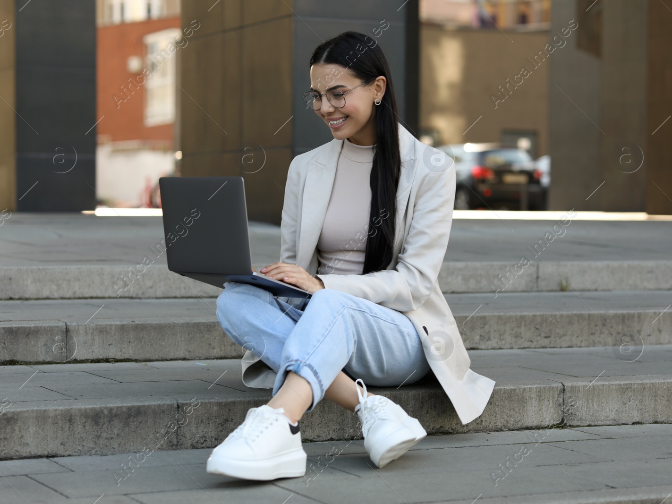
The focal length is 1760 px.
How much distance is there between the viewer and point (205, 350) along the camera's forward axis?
791 centimetres

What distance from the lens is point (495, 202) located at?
38.1 metres

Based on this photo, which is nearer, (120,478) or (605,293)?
(120,478)

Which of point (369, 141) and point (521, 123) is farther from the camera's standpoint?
point (521, 123)

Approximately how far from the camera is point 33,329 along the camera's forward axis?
24.2ft

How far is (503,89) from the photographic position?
6581 cm

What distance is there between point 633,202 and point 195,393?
94.6ft

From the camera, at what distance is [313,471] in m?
5.64

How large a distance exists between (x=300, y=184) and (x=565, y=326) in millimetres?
2791

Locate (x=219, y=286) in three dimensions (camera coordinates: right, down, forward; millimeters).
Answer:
(-405, 120, 6103)

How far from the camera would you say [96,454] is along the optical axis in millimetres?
5980

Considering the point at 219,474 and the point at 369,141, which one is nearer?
the point at 219,474

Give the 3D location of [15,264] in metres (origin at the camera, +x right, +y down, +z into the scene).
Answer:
(-1.73, 0.07, 9.50)

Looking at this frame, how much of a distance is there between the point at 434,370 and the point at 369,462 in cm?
44

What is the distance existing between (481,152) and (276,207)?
72.3ft

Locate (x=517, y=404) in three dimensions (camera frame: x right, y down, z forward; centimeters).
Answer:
(71, 59, 684)

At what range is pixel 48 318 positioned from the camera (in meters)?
7.84

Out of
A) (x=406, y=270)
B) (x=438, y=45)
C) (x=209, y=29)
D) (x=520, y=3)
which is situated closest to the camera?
(x=406, y=270)

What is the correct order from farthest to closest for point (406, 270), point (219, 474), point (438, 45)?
point (438, 45) → point (406, 270) → point (219, 474)

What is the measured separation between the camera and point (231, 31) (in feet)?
59.7

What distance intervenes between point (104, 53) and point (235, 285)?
2817 inches

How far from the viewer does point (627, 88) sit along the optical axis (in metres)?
35.3

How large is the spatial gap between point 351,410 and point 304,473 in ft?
1.47
